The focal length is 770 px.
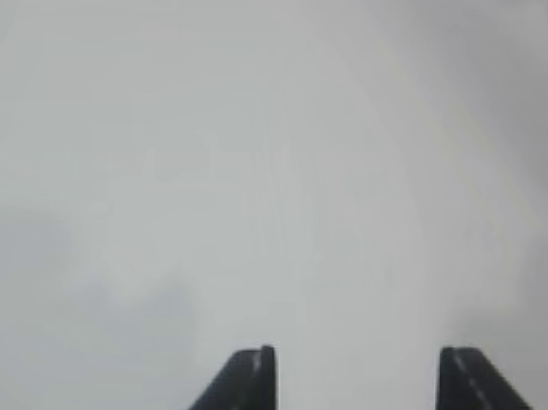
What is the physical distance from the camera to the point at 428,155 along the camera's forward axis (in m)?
0.415

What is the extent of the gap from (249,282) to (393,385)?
0.287 ft

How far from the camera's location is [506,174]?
40.2 centimetres

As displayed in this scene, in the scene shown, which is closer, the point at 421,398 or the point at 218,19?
the point at 421,398

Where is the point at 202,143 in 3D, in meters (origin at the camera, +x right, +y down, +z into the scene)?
(-0.040, -0.035, 0.437)

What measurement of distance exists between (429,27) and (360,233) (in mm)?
161

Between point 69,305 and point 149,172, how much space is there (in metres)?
0.085

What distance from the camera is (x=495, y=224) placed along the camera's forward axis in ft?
1.260

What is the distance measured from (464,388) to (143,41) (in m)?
0.426

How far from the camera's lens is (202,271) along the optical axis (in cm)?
38.8

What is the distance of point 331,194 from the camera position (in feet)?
1.336

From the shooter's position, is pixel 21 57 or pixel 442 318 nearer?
pixel 442 318

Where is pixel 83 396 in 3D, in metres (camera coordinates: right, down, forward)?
(-0.085, 0.086, 0.357)

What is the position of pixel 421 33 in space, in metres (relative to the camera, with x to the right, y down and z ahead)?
(0.092, -0.107, 0.473)

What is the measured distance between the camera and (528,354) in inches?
13.45

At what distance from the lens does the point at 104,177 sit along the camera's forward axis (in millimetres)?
430

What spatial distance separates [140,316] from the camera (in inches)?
14.82

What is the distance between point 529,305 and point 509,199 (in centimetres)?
6.3

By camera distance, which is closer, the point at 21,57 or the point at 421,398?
the point at 421,398

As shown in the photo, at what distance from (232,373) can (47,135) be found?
0.373m

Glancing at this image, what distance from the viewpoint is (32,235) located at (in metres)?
0.412
